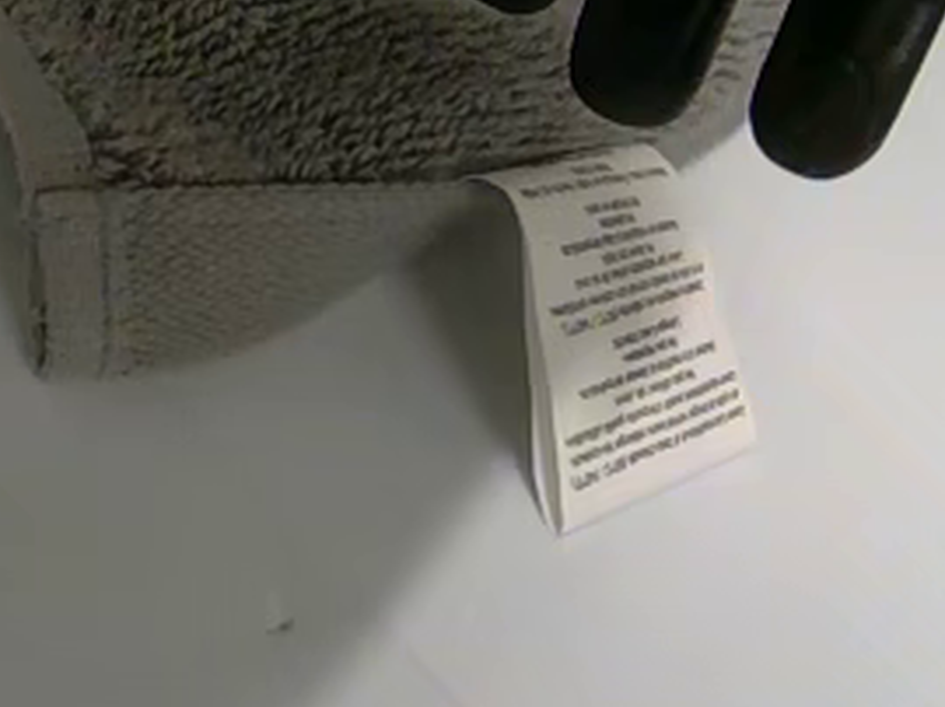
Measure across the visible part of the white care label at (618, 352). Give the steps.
True size: about 4.4 cm
Edges: (570, 158), (653, 491)
Size in the image = sqrt((653 - 570)^2 + (491 - 158)^2) = 343 px
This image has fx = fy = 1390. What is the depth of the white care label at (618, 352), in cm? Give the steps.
Depth = focal length * true size / size in the image = 1390 * 4.4 / 343 = 17.8 cm
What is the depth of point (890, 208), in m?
0.28
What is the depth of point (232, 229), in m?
0.15
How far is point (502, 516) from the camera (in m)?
0.16
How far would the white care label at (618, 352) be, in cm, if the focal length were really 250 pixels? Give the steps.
Depth = focal length * true size / size in the image = 250 * 4.4 / 343 = 3.2 cm
